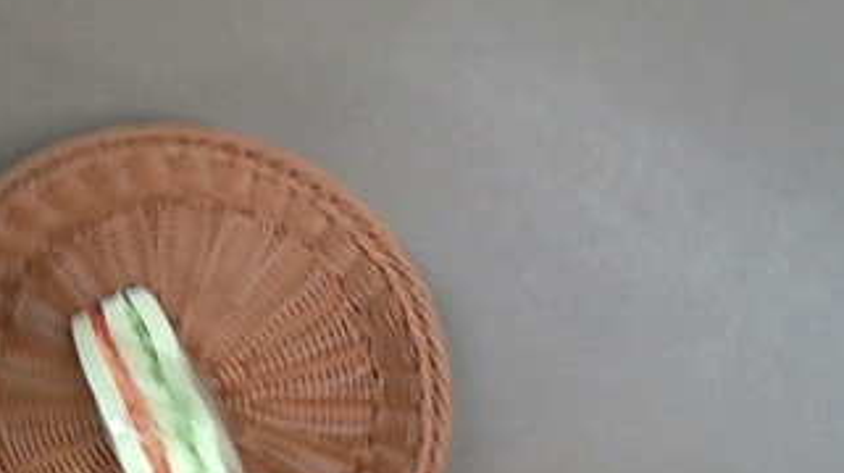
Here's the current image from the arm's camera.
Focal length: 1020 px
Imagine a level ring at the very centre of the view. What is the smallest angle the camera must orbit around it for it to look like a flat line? about 82°
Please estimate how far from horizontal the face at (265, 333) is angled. about 2°
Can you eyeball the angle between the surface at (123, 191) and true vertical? about 43°
